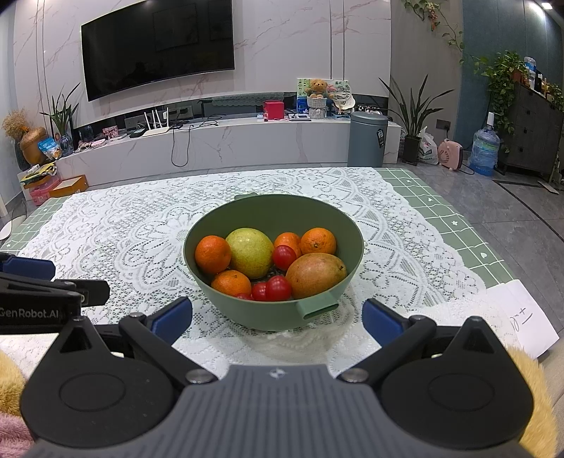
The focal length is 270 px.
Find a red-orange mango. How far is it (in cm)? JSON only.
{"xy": [316, 275], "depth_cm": 27.2}
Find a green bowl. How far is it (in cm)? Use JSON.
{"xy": [273, 211], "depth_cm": 37.0}
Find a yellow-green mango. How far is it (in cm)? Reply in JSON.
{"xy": [249, 252], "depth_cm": 31.5}
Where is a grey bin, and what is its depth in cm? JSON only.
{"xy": [368, 139], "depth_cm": 151.2}
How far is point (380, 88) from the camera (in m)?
1.749
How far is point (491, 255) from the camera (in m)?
0.361
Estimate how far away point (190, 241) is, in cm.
29.4
